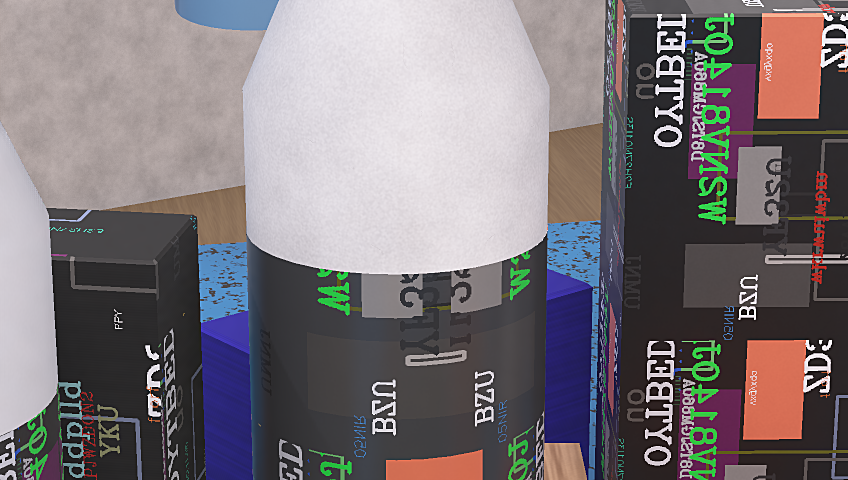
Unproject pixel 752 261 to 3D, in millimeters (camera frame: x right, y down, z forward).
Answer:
(91, 6, 624)

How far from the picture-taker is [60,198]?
387.6cm

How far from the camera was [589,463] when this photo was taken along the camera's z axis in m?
0.799

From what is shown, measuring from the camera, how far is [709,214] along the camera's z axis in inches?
24.40

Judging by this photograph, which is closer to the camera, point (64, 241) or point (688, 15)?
point (64, 241)

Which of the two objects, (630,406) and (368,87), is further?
(630,406)

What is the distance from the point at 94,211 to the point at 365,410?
3.32 inches

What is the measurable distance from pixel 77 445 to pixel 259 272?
0.061 metres

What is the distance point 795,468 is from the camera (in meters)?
0.643

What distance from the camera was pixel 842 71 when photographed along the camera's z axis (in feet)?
1.994

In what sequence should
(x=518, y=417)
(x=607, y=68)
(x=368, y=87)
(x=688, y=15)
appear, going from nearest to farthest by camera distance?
1. (x=368, y=87)
2. (x=518, y=417)
3. (x=688, y=15)
4. (x=607, y=68)

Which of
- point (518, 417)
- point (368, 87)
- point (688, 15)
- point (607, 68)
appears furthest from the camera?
point (607, 68)

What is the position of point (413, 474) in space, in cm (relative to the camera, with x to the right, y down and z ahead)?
(-0.3, 5.7, 54.7)

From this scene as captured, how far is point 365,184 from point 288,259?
3.0cm

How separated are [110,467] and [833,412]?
0.216 metres

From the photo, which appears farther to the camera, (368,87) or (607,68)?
(607,68)

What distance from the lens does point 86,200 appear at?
3.904 meters

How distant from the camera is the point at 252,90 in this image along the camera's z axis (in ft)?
1.783

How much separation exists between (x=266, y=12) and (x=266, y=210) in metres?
0.266

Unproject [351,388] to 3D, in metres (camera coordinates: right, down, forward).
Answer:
(-0.017, 0.036, 0.542)

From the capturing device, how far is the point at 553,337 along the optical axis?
747mm

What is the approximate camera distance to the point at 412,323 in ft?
1.756

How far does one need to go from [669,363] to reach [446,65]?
14.7 centimetres
